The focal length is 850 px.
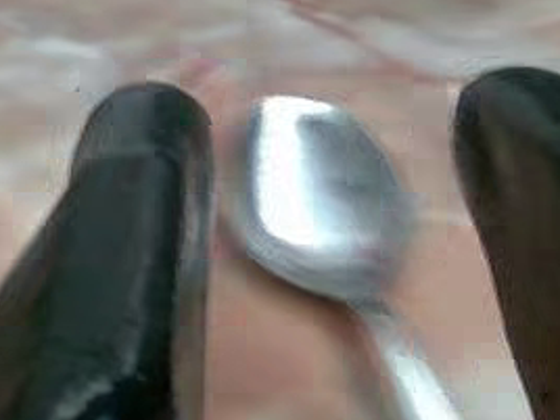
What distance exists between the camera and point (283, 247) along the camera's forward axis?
190mm

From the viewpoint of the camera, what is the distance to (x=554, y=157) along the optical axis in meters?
0.080

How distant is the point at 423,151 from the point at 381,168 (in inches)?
1.33

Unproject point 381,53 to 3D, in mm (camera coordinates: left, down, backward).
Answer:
(-35, -55, -288)

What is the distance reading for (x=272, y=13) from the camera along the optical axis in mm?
322

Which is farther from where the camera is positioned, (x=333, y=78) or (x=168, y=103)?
(x=333, y=78)

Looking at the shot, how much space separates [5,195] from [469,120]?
0.536 feet

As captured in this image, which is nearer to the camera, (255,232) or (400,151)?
(255,232)

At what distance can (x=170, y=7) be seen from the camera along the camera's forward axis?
0.335 metres

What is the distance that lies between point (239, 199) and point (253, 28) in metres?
0.128

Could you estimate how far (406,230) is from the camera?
0.667 ft

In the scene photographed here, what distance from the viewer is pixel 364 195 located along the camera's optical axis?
199mm

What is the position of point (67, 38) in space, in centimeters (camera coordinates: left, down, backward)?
(8.2, -6.7, -31.5)

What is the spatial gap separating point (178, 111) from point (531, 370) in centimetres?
4.8

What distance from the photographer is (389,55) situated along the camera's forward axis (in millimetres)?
286

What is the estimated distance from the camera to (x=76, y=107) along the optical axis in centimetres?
27.1

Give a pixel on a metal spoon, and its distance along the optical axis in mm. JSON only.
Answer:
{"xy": [314, 191], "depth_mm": 195}

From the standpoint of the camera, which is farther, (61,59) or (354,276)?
(61,59)
